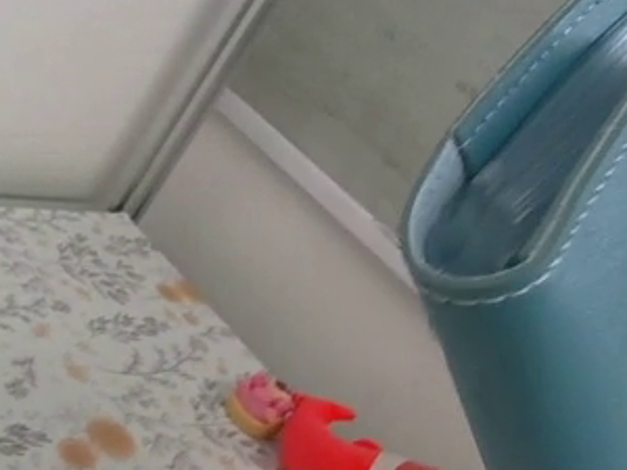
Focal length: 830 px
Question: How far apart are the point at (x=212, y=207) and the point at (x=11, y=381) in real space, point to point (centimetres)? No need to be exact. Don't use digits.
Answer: forty-six centimetres

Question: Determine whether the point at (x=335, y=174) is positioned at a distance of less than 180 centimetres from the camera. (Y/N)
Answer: Y

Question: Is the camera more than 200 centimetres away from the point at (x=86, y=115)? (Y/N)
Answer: N

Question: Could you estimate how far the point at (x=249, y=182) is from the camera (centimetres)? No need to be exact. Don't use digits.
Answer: ninety-seven centimetres

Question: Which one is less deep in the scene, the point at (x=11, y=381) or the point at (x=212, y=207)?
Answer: the point at (x=11, y=381)

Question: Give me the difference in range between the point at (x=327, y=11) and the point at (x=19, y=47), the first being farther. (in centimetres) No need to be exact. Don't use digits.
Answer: eighteen centimetres

